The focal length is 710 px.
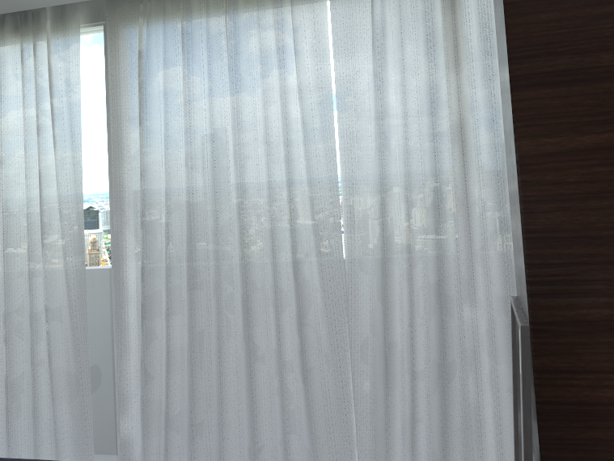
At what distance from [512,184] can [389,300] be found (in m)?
1.53

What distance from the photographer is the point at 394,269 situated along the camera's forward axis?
309cm

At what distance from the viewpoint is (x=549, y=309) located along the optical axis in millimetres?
1335

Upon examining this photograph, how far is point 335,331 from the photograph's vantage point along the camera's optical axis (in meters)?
3.15

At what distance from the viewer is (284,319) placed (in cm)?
321

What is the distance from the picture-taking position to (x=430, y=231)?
3.05m

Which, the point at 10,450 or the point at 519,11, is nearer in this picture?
the point at 519,11

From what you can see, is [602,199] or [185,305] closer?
[602,199]

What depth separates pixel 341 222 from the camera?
3359 millimetres

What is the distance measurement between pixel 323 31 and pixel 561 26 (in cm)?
193

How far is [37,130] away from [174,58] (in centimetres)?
80

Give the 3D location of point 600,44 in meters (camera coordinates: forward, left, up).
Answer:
(1.30, -0.54, 0.34)

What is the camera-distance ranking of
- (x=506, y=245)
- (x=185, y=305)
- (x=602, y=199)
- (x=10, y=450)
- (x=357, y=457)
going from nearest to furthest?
(x=602, y=199)
(x=506, y=245)
(x=357, y=457)
(x=185, y=305)
(x=10, y=450)

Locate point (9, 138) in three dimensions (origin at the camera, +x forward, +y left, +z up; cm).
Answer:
(357, 152, 47)

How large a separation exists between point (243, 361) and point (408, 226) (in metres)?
0.96

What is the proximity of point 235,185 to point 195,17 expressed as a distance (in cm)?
83

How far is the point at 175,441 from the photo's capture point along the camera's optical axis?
132 inches

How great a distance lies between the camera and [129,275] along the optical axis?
3392 millimetres

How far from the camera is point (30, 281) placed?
355 cm

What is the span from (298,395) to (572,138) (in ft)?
7.12

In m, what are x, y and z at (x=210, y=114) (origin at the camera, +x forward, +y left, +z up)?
(3.26, 0.45, 0.54)

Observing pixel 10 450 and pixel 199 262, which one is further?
pixel 10 450

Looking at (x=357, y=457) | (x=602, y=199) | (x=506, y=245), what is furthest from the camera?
(x=357, y=457)
